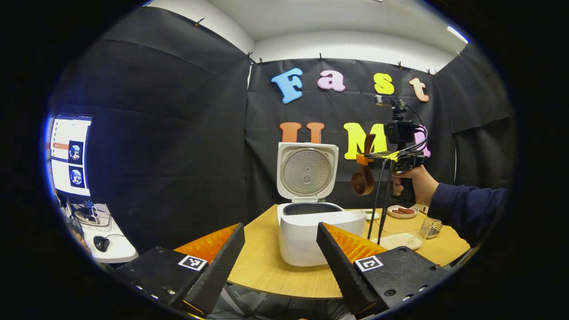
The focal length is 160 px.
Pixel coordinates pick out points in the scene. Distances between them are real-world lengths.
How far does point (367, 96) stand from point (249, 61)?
41.11 inches

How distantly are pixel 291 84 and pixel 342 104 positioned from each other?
0.440 metres

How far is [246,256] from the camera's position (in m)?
0.391

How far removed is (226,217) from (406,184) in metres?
1.005

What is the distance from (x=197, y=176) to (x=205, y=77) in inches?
27.27

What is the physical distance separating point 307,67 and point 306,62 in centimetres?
6.9

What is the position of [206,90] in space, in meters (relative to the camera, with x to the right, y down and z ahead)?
(-0.482, -0.480, 0.794)

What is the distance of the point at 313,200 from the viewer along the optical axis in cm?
58.6

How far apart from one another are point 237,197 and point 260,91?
94.8cm

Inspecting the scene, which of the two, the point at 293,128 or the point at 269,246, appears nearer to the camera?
the point at 269,246

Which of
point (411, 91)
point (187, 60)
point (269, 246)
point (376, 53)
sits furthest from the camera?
point (376, 53)

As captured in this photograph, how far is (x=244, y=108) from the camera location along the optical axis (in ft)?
3.632

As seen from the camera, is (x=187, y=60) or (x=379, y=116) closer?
(x=187, y=60)

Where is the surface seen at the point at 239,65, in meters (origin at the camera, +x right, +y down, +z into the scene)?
(-0.366, -0.848, 1.002)

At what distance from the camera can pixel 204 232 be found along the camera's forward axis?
0.770 m

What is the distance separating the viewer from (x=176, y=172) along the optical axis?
667 millimetres

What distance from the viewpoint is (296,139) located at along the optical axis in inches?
42.67

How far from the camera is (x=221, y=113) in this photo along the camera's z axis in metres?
0.919

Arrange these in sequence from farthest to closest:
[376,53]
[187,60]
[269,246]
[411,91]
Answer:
1. [376,53]
2. [411,91]
3. [187,60]
4. [269,246]

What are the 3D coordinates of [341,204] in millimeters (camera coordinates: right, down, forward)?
(387, 346, 989)

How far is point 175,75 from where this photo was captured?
22.29 inches

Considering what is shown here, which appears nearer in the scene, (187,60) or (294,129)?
(187,60)

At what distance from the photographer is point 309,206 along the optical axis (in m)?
0.555
